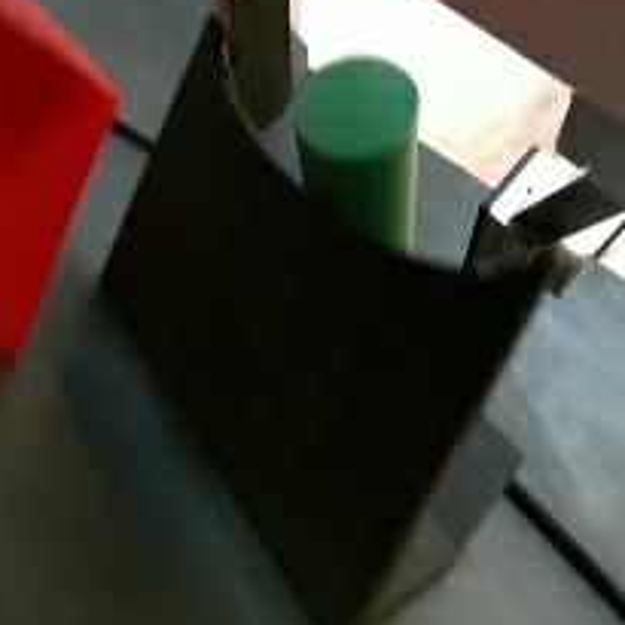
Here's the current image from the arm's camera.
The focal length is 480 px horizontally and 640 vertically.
camera-nearest of the surface at <535, 577> and the surface at <282, 150>: the surface at <535, 577>
distance from camera to the surface at <32, 251>: 9.7 centimetres
sensor-to-surface at <272, 254> distance: 12.3 centimetres
the surface at <568, 355> observed depth: 34.3 centimetres
